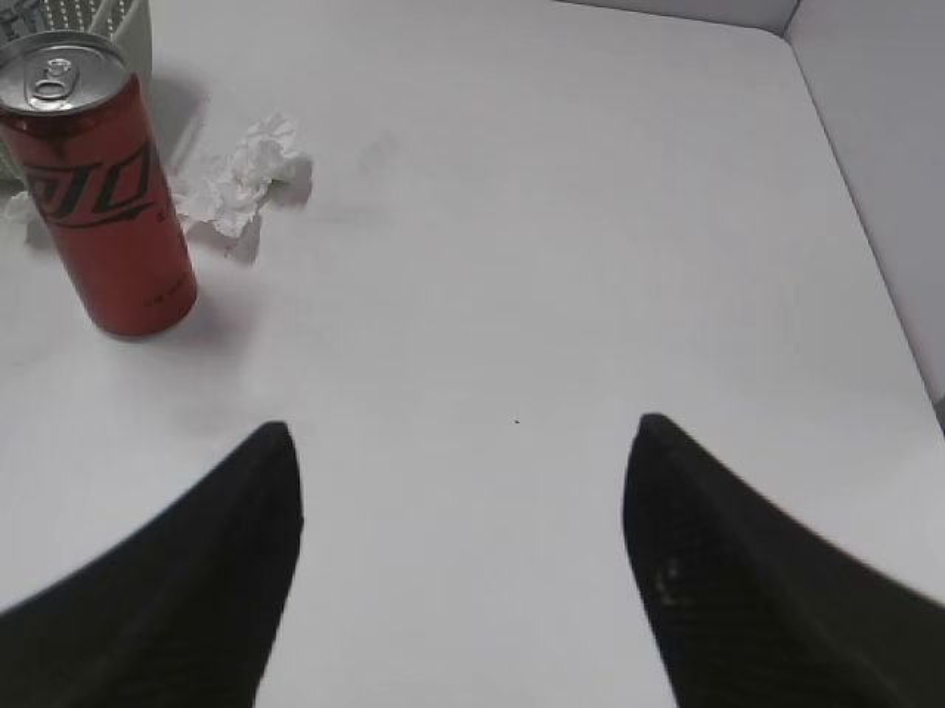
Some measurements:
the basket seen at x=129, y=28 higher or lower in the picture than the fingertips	higher
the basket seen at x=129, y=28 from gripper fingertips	16.0 inches
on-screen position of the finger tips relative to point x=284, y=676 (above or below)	above
